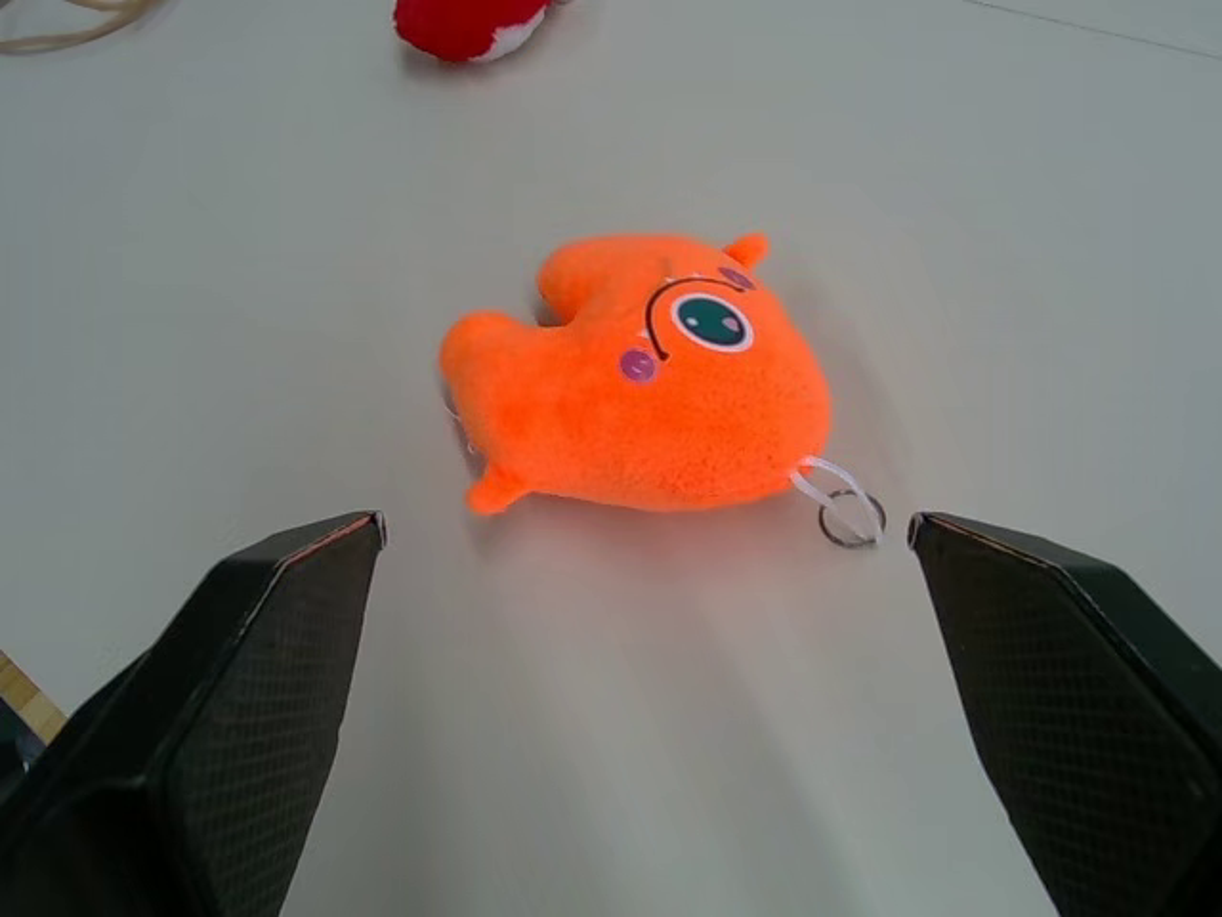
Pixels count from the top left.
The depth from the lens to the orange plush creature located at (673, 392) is 0.19m.
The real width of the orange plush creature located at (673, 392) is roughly 0.10m.
